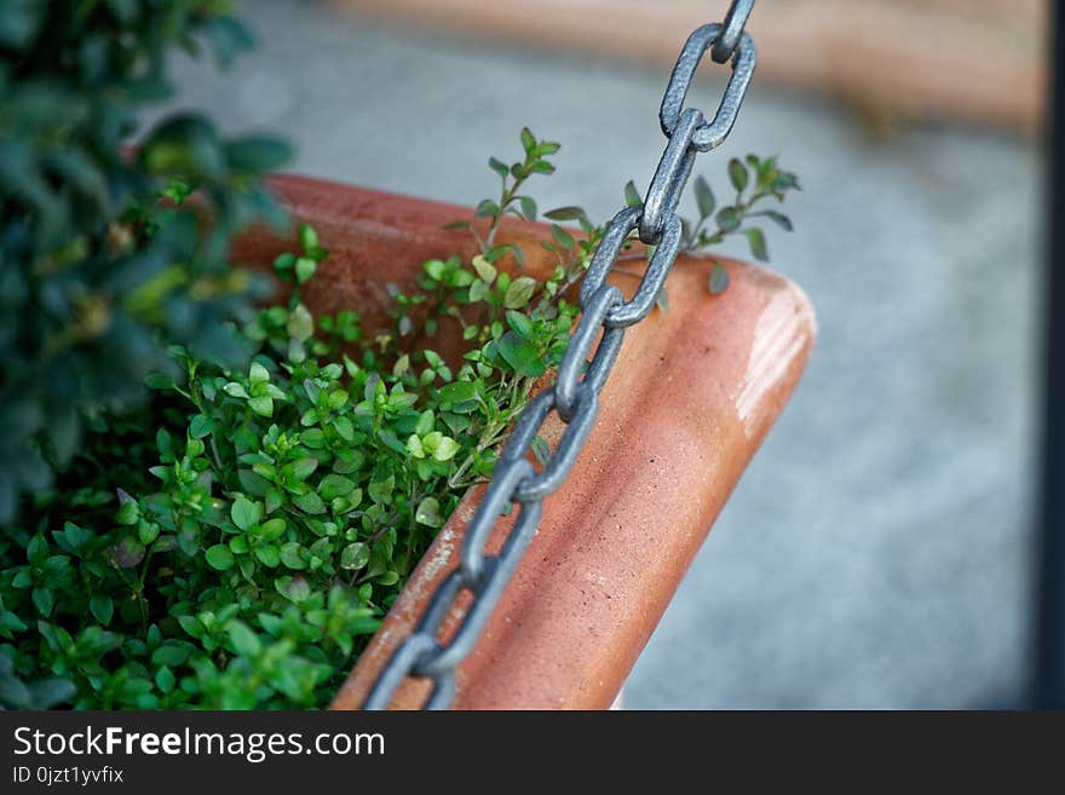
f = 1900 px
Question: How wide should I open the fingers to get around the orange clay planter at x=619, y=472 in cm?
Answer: Around 17.6 centimetres across.

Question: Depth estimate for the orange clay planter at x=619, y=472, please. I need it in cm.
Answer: 55.8 centimetres.

